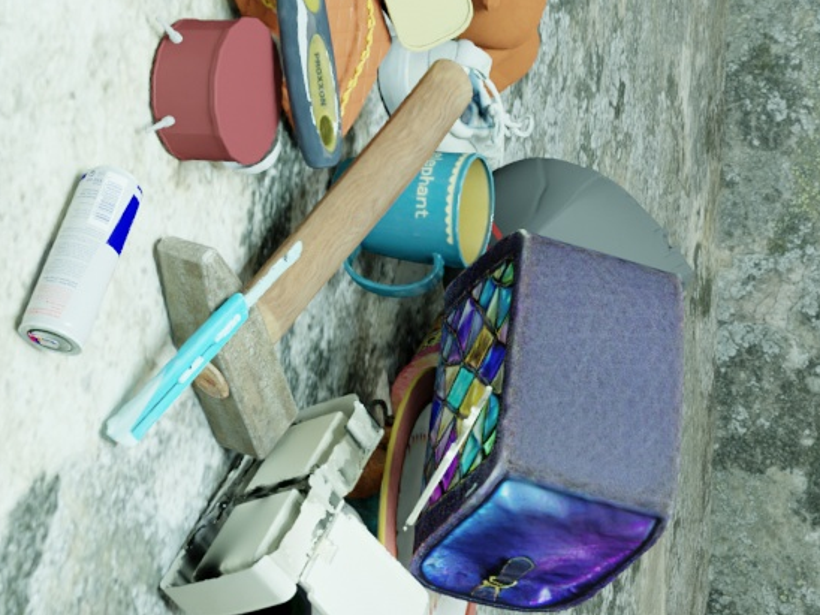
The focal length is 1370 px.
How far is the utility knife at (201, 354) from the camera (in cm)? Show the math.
Edges: (302, 247), (112, 440)
Real size across the line of sight ≈ 14.9 cm
Apparent size = √((302 − 112)² + (440 − 247)²) = 271 px
Depth = focal length × real size ÷ apparent size = 1370 × 14.9 ÷ 271 = 75.3 cm
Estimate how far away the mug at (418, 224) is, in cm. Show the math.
Edges: (482, 156), (370, 292)
Real size across the line of sight ≈ 12.6 cm
Apparent size = √((482 − 370)² + (292 − 156)²) = 176 px
Depth = focal length × real size ÷ apparent size = 1370 × 12.6 ÷ 176 = 98.1 cm
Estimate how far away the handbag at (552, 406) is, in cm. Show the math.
Edges: (540, 235), (540, 611)
Real size across the line of sight ≈ 24.7 cm
Apparent size = 611 − 235 = 376 px
Depth = focal length × real size ÷ apparent size = 1370 × 24.7 ÷ 376 = 90.0 cm
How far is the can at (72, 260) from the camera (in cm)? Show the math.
Edges: (119, 169), (45, 349)
Real size across the line of sight ≈ 9.6 cm
Apparent size = √((119 − 45)² + (349 − 169)²) = 195 px
Depth = focal length × real size ÷ apparent size = 1370 × 9.6 ÷ 195 = 67.4 cm
